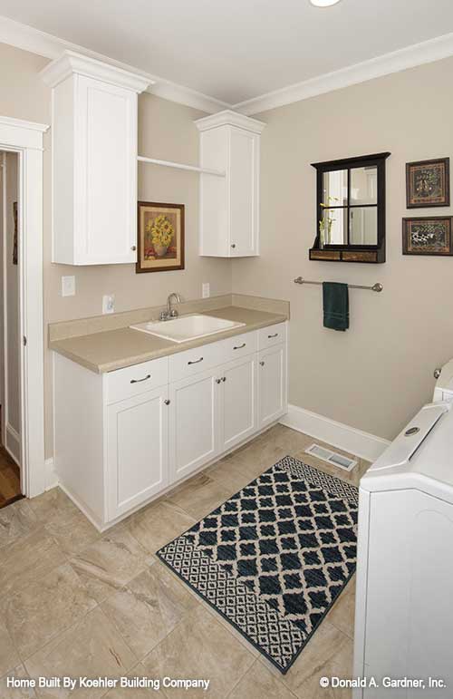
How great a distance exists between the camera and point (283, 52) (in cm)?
251

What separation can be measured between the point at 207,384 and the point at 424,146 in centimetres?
190

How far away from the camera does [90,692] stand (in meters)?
1.51

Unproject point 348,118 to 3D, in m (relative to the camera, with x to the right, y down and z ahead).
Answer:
(0.80, -1.51, 2.85)

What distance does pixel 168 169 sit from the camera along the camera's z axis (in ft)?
10.1

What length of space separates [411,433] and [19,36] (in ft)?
8.63

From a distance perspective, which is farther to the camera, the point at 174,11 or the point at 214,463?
the point at 214,463

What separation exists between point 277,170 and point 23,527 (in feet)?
9.53

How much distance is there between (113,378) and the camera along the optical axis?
85.1 inches

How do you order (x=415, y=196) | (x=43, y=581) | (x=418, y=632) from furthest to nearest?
1. (x=415, y=196)
2. (x=43, y=581)
3. (x=418, y=632)

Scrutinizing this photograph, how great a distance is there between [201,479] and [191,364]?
78 cm

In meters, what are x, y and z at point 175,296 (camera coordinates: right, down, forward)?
(-0.38, -0.40, 3.24)

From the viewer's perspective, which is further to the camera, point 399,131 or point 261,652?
point 399,131

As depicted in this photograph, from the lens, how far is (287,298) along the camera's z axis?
340cm

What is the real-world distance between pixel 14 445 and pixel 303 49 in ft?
10.1

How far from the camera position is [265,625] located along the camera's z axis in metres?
1.78

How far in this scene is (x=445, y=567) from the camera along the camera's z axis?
1085mm

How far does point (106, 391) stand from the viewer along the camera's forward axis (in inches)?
84.3

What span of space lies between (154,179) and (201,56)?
0.79 meters

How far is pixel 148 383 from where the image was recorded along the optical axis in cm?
234

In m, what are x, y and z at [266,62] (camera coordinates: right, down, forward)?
(0.24, -1.74, 2.64)

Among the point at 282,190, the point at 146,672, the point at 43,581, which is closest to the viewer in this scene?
the point at 146,672
